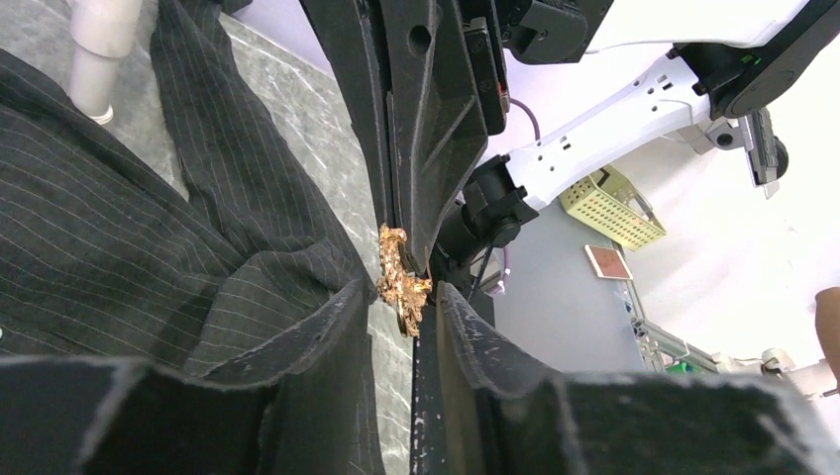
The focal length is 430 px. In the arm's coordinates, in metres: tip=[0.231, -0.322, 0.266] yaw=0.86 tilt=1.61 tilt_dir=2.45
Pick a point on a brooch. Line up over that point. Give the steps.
Brooch: pixel (399, 275)
Where the gripper would land: (401, 290)
Error right in the picture ≈ -0.007 m
Error up in the picture ≈ -0.003 m
Picture right, in the arm's axes = (cos(yaw), sin(yaw)) = (cos(0.86), sin(0.86)) = (0.652, 0.758)
Picture up, in the arm's axes = (-sin(yaw), cos(yaw)) = (-0.758, 0.652)
Move = error right × picture right + error up × picture up = -0.007 × (0.652, 0.758) + (-0.003) × (-0.758, 0.652) = (-0.002, -0.007) m
New position = tip + move = (0.231, -0.322) + (-0.002, -0.007) = (0.229, -0.329) m
Distance to move = √((-0.002)² + (-0.007)²) = 0.007 m
Lined up already (within 0.02 m)? 0.007 < 0.02, so yes
